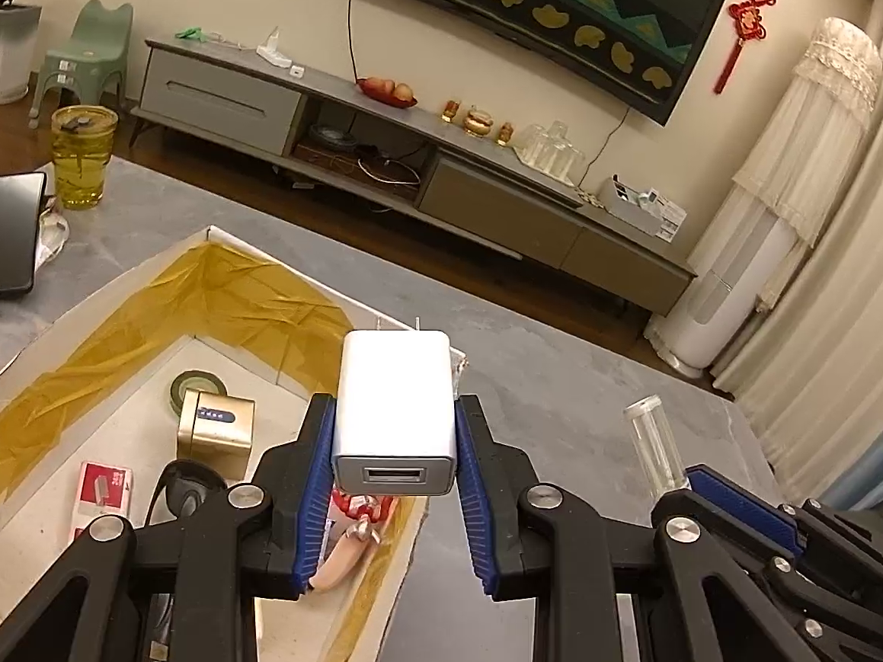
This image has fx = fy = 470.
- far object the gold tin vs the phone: phone
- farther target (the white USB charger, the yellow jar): yellow jar
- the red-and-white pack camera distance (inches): 9.5
